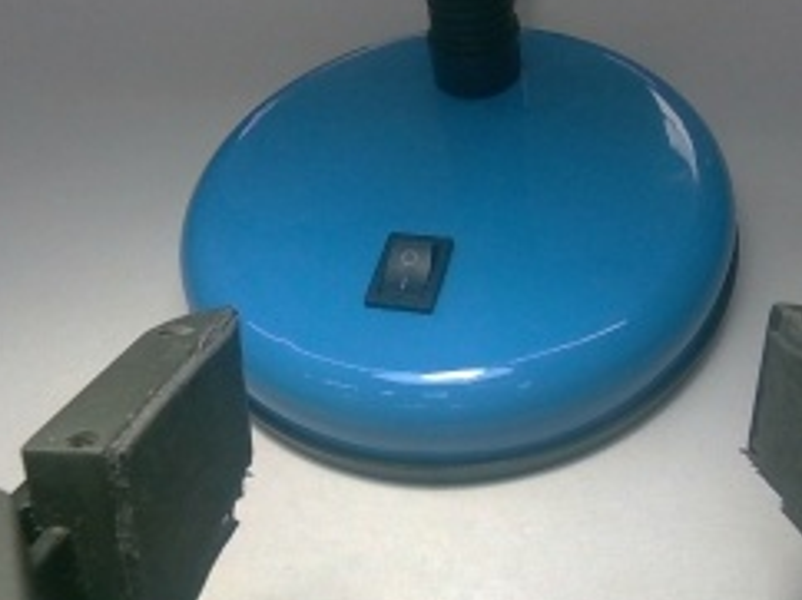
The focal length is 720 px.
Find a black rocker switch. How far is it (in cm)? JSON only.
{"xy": [409, 273], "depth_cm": 15.8}
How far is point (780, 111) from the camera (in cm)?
21.5
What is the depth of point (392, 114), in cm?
19.2
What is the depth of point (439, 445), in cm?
14.9
